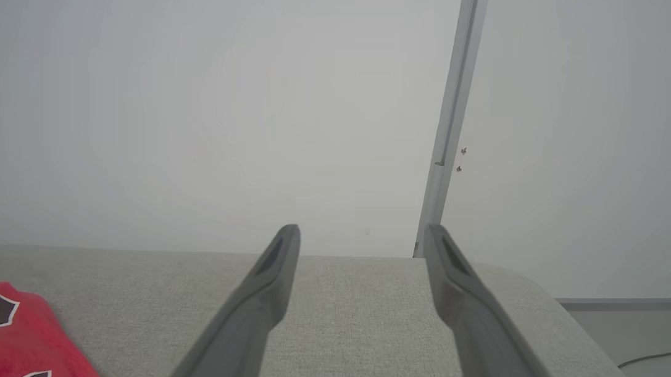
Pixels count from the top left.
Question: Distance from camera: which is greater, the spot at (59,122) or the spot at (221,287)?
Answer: spot at (59,122)

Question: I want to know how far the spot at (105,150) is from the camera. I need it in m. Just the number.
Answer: 0.537

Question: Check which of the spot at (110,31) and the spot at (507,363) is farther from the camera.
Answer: spot at (110,31)

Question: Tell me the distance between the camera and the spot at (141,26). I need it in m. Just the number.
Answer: 0.467

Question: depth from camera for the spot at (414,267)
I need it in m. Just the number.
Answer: 0.443

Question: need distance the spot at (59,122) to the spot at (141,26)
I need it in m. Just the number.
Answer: 0.214

